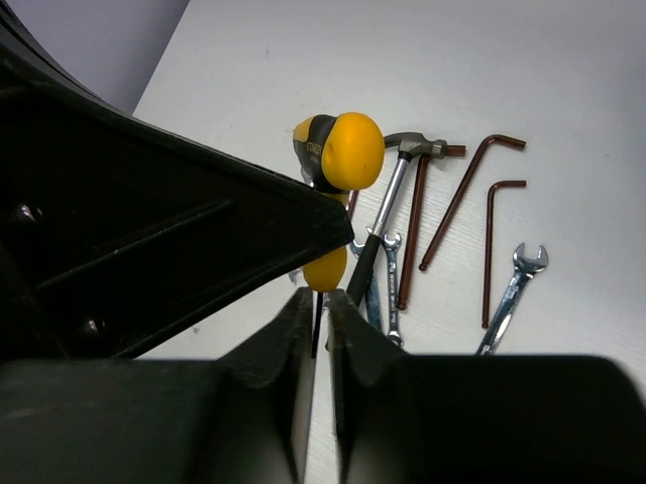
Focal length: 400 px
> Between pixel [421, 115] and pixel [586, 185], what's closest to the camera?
pixel [586, 185]
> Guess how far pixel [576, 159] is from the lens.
0.369 meters
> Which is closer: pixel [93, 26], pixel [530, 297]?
pixel [530, 297]
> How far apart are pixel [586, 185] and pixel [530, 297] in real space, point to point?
0.117 meters
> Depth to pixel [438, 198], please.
0.410 meters
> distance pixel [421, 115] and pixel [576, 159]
0.158 meters
